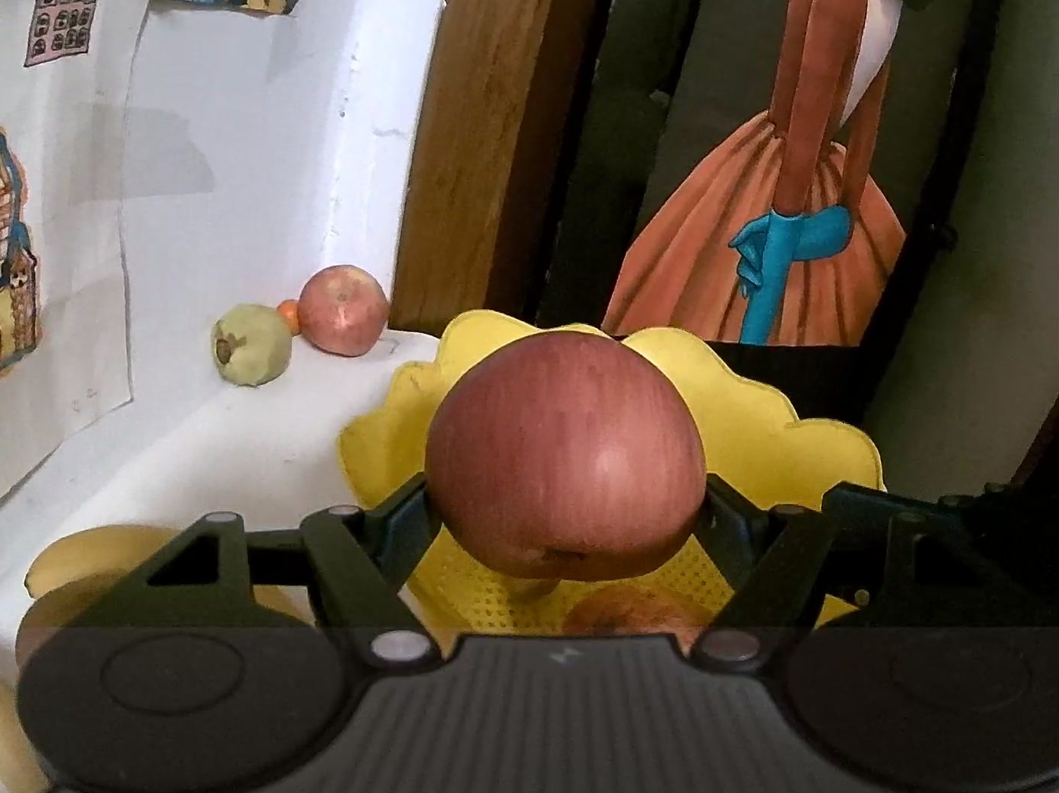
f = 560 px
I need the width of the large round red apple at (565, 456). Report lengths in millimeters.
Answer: Around 64 millimeters, I'd say.
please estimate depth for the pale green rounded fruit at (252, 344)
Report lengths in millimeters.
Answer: Its depth is about 312 millimeters.
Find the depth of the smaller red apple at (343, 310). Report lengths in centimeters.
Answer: It's roughly 36.7 centimeters from the lens.
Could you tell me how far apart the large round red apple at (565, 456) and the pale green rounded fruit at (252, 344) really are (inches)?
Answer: About 11.1 inches apart.
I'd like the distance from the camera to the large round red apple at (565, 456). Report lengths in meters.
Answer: I'd say 0.110 meters.
